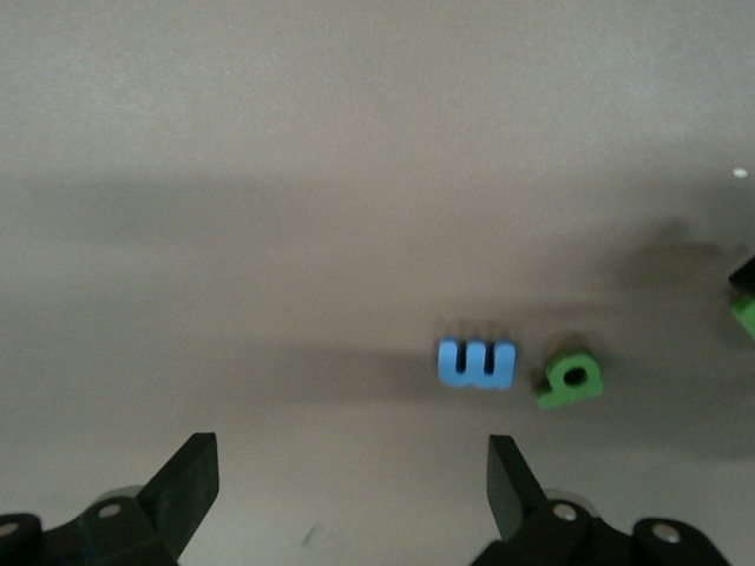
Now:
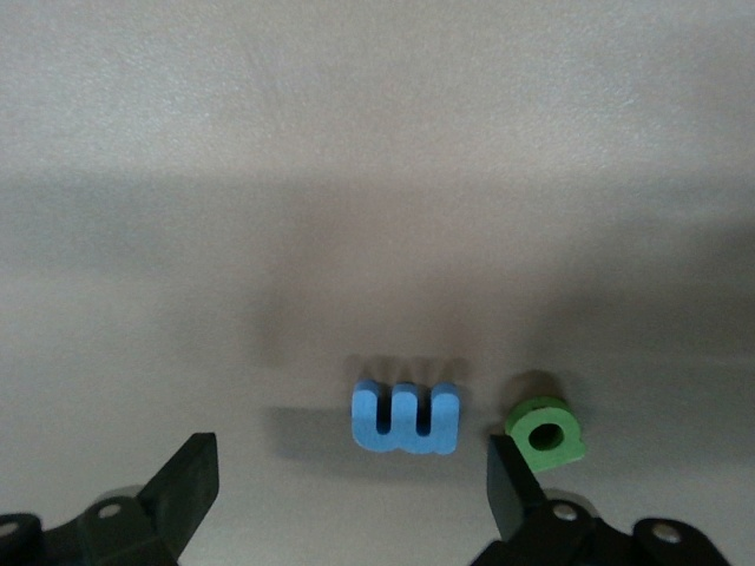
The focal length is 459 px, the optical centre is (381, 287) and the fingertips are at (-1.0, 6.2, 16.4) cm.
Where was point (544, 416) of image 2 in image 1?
[574, 361]
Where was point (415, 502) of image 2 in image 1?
[480, 425]
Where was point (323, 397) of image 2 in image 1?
[417, 347]
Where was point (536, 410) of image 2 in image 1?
[568, 357]
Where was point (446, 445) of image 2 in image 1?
[504, 382]
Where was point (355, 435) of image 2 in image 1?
[440, 374]
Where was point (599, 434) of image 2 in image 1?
[616, 376]
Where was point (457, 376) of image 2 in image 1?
[512, 334]
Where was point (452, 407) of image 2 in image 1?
[509, 355]
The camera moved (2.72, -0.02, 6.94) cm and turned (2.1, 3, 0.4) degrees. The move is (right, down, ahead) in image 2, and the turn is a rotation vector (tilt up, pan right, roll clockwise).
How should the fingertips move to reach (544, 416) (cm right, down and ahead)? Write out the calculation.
Match in image 1: (574, 361)
Lens distortion: small
Without the rotation = (574, 361) rotated by (-2.1, -3, -0.4) degrees = (548, 375)
Disparity in y = 375 − 416 = -41 px
Pixels from centre = 375 − 287 = 88 px
Depth = (focal length × move down − pixels from centre × move ahead) / disparity = (459 × (-0.02) − 88 × 6.94) / (-41) = (-9.18 − 610.72) / (-41) = -619.9 / (-41) = 15.1 cm
Right of the camera = (x − centre x) × depth / focal length = (544 − 381) × 15.1 / 459 = 5.4 cm
Down from the camera = (y − centre y) × depth / focal length = (416 − 287) × 15.1 / 459 = 4.2 cm
From the fingertips = (right, down, depth) − fingertips = (5.4, 4.2, 15.1) − (-1.0, 6.2, 16.4) = (6.4, -2.0, -1.3) cm
Between the fingers? no
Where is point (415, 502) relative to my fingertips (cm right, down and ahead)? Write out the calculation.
Match in image 1: (480, 425)
Lens distortion: small
Without the rotation = (480, 425) rotated by (-2.1, -3, -0.4) degrees = (457, 441)
Disparity in y = 441 − 502 = -61 px
Pixels from centre = 441 − 287 = 154 px
Depth = (focal length × move down − pixels from centre × move ahead) / disparity = (459 × (-0.02) − 154 × 6.94) / (-61) = (-9.18 − 1068.76) / (-61) = -1077.94 / (-61) = 17.7 cm
Right of the camera = (x − centre x) × depth / focal length = (415 − 381) × 17.7 / 459 = 1.3 cm
Down from the camera = (y − centre y) × depth / focal length = (502 − 287) × 17.7 / 459 = 8.3 cm
From the fingertips = (right, down, depth) − fingertips = (1.3, 8.3, 17.7) − (-1.0, 6.2, 16.4) = (2.3, 2.1, 1.3) cm
Between the fingers? no
